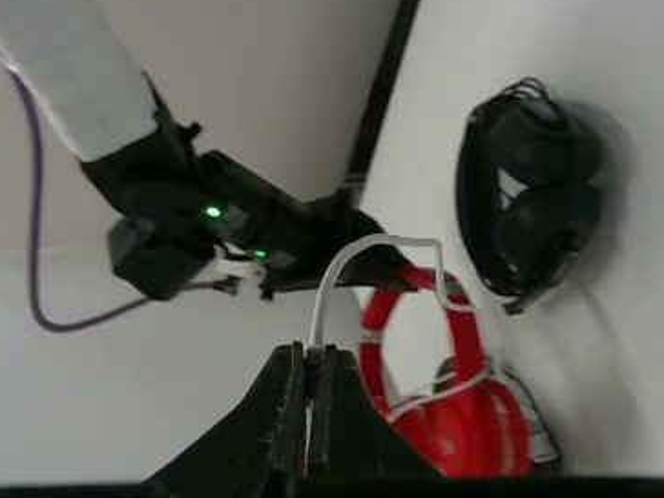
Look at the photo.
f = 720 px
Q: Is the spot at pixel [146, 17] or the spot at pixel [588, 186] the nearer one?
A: The spot at pixel [588, 186].
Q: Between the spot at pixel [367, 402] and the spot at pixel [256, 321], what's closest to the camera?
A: The spot at pixel [367, 402].
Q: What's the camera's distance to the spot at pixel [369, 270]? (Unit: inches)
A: 22 in.
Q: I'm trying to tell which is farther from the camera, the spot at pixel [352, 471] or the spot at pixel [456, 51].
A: The spot at pixel [456, 51].
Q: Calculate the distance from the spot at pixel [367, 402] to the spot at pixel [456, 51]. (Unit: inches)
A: 26 in.
